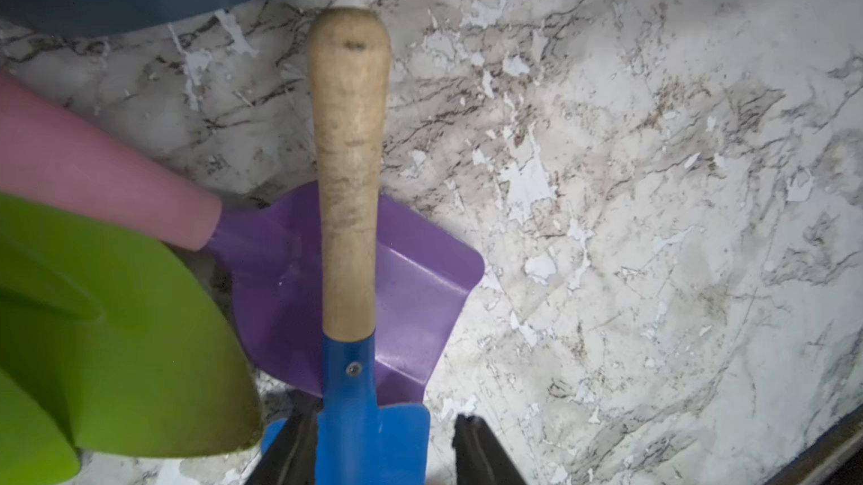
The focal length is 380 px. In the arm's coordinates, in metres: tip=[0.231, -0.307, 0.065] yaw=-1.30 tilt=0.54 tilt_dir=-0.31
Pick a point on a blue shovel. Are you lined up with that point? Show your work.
Blue shovel: at (373, 441)
Going straight down, the gripper lands at: (352, 378)
Gap right in the picture: about 0.010 m
Gap up in the picture: about -0.025 m
Picture right, in the arm's axes = (cos(yaw), sin(yaw)) = (cos(-1.30), sin(-1.30)) = (0.267, -0.964)
Picture up, in the arm's axes = (-sin(yaw), cos(yaw)) = (0.964, 0.267)
Move = gap right * picture right + gap up * picture up = 0.010 * (0.267, -0.964) + (-0.025) * (0.964, 0.267) = (-0.021, -0.016) m
Target = tip + move = (0.231, -0.307) + (-0.021, -0.016) = (0.210, -0.323) m
Length of the move = sqrt((-0.021)^2 + (-0.016)^2) = 0.026 m
Lined up (within 0.02 m)? 0.026 >= 0.02, so no
